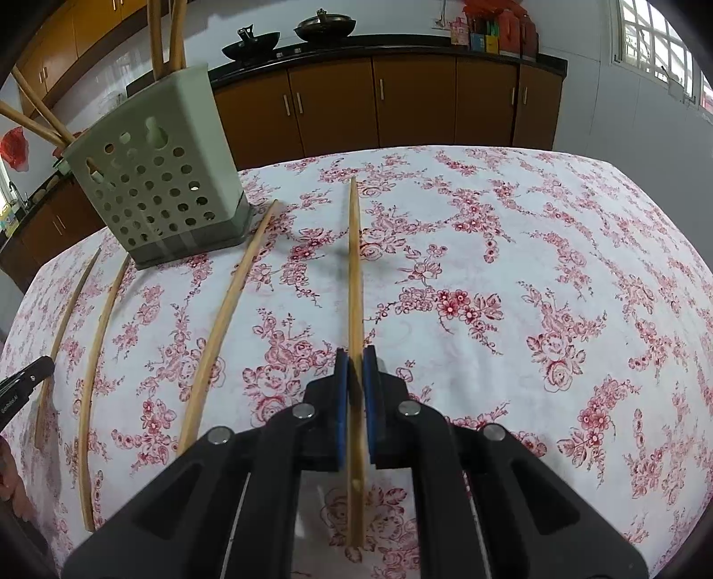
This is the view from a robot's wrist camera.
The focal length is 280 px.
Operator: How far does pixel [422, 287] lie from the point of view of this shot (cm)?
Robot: 15.5 cm.
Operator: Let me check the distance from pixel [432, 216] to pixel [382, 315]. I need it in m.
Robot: 0.099 m.
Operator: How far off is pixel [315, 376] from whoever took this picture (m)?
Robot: 0.126 m.
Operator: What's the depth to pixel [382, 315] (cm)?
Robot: 14.6 cm.
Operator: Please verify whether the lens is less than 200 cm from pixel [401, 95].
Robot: Yes.
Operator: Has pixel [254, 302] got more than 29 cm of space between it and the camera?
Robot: No.
